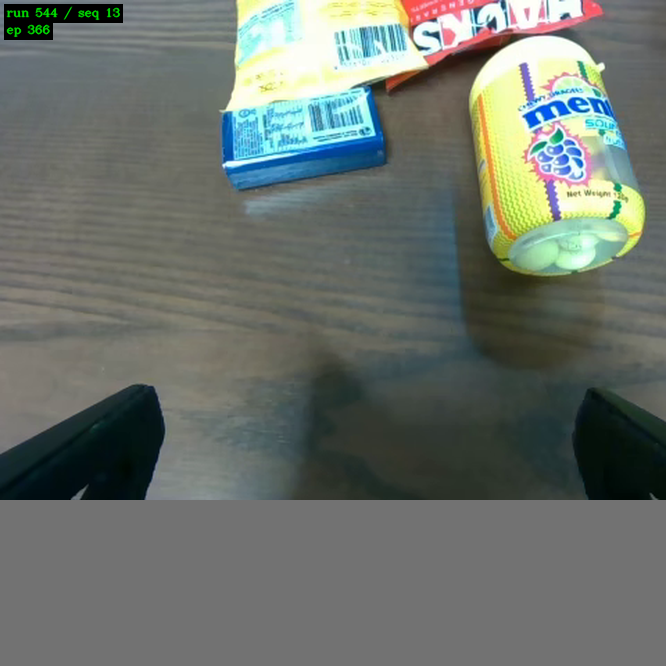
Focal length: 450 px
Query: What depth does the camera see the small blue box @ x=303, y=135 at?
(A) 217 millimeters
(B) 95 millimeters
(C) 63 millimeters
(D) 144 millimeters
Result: A
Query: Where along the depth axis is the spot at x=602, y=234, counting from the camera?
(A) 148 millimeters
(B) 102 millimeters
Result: A
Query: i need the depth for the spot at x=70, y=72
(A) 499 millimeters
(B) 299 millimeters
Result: B
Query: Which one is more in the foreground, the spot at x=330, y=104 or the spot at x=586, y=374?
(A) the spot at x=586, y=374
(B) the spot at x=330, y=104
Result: A
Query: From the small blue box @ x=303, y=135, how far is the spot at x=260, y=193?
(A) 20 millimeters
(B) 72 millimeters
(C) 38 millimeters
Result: C
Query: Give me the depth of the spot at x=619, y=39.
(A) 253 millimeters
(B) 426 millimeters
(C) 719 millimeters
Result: A
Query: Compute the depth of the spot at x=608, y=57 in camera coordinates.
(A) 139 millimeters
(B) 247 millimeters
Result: B
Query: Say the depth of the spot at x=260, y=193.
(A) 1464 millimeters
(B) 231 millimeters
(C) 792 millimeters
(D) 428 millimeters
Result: B
